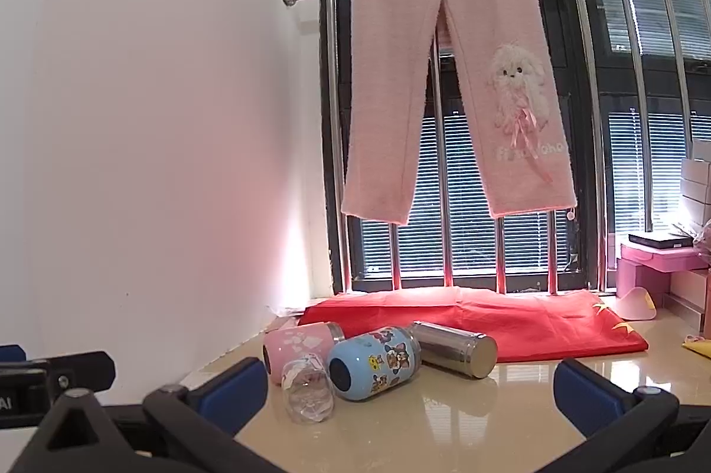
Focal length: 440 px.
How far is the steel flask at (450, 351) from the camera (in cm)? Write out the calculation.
Physical span: about 6.4 cm
Opposite edges: (446, 370), (455, 328)
Span in the image = sqrt((455 - 446)^2 + (370 - 328)^2) = 43 px
Distance from the camera = focal length * physical span / span in the image = 440 * 6.4 / 43 = 65.5 cm
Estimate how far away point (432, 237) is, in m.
1.117
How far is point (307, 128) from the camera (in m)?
1.166
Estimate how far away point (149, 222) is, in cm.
57.8
